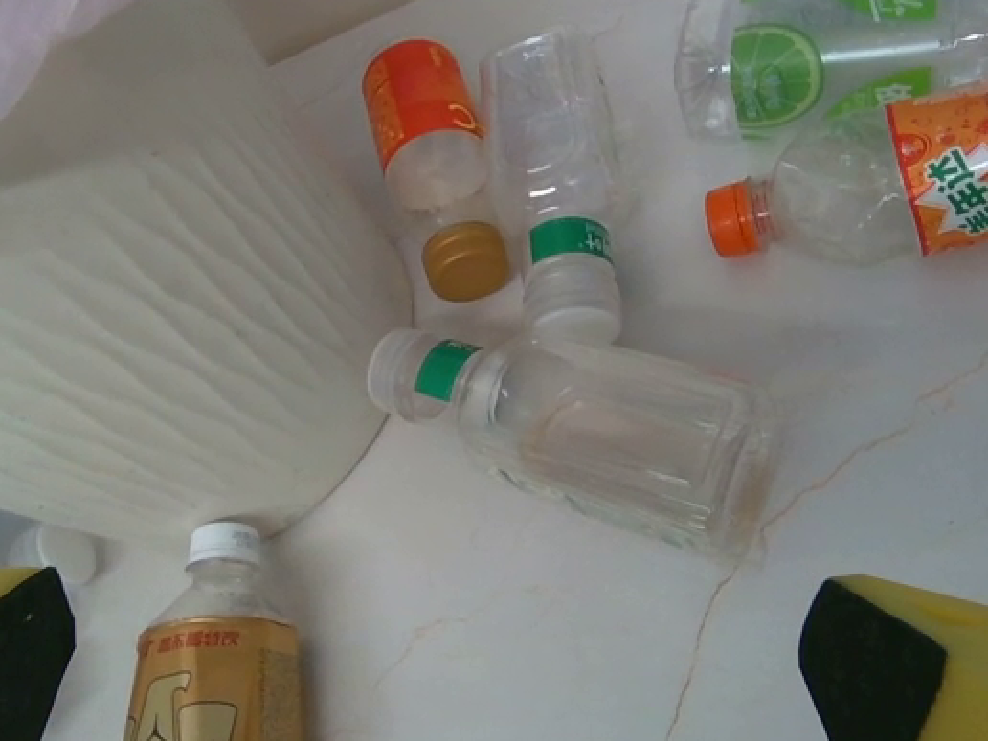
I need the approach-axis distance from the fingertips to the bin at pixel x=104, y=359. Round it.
Estimated 14 centimetres.

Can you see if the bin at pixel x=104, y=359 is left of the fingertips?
yep

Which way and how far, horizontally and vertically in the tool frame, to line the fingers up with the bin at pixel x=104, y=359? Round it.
Shift 11 centimetres to the left and 4 centimetres down.

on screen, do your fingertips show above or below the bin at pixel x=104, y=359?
In the image, the fingertips are below the bin at pixel x=104, y=359.

